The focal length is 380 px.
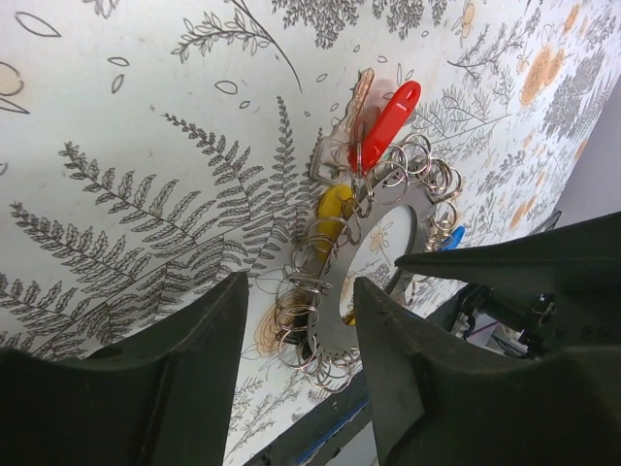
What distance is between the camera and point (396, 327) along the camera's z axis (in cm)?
9.0

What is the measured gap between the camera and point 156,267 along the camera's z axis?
13.4cm

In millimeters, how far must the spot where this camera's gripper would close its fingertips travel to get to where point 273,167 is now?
47

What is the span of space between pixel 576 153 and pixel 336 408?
548 mm

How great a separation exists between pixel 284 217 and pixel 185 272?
5.0 centimetres

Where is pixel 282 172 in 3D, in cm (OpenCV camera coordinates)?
(-0.8, -2.6, 15.6)

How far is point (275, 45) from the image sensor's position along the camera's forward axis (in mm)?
127

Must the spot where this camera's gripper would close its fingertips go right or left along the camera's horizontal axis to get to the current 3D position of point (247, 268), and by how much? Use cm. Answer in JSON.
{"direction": "left", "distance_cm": 2.3}

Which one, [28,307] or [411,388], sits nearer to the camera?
[411,388]

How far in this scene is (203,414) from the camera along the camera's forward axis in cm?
8.6

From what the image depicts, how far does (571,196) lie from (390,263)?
585 millimetres

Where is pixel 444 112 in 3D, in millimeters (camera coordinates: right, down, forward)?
(86, -76, 230)

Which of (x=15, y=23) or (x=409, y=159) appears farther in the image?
(x=409, y=159)

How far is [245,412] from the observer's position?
0.222 metres

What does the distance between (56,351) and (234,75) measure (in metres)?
0.106

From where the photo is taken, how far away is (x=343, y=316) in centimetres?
24.9

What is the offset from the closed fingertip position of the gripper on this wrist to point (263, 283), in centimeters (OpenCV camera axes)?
(-1.7, 0.4, 3.1)

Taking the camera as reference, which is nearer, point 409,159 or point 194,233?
point 194,233

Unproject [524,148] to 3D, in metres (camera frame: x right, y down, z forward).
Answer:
(0.222, -0.088, 0.378)

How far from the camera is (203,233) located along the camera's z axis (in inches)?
5.57

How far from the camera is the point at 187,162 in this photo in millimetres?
124

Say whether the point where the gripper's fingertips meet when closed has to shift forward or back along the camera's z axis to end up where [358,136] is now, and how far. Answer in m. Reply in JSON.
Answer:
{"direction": "forward", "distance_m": 0.031}

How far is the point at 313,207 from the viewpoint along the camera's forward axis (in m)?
0.181

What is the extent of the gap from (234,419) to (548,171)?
50.2 centimetres

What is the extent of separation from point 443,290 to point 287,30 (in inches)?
13.22

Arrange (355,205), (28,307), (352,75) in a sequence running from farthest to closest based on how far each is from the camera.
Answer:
1. (355,205)
2. (352,75)
3. (28,307)

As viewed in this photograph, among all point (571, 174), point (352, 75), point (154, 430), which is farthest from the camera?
point (571, 174)
